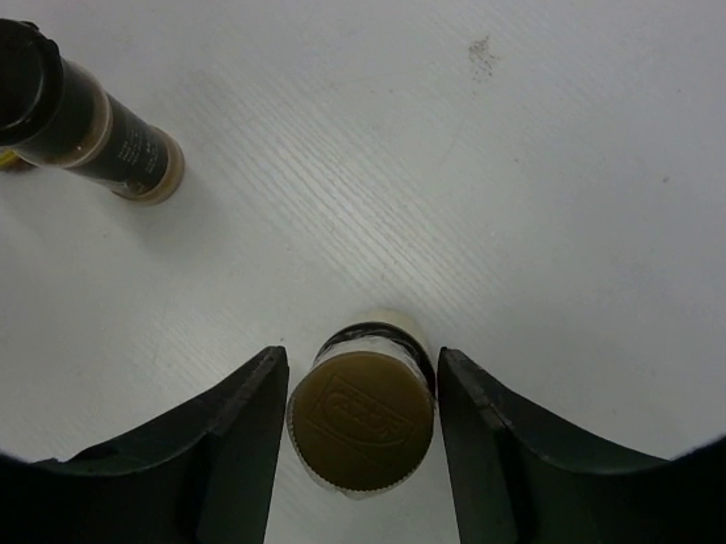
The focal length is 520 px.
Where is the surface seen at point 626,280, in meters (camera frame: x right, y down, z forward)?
(0.125, 0.004, 0.244)

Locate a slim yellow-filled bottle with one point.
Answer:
(362, 423)

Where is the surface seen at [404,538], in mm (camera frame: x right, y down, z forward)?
(20, 127, 242)

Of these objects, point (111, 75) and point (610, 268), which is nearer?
point (610, 268)

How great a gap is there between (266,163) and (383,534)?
18.9 centimetres

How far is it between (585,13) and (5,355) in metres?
0.337

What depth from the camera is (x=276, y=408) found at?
133 millimetres

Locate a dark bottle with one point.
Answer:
[63, 116]

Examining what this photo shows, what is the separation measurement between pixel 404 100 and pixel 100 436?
226mm

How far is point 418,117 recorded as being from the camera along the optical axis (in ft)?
0.839

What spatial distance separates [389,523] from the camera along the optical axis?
0.798 feet

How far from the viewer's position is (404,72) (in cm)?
25.8

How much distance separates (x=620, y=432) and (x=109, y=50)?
0.317 meters

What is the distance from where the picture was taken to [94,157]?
7.60 inches

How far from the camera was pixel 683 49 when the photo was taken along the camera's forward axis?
9.85 inches

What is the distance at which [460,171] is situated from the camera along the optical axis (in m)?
0.253

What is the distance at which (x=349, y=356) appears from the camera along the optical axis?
108 mm

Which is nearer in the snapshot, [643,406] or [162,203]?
[643,406]

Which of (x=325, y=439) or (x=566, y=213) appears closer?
(x=325, y=439)
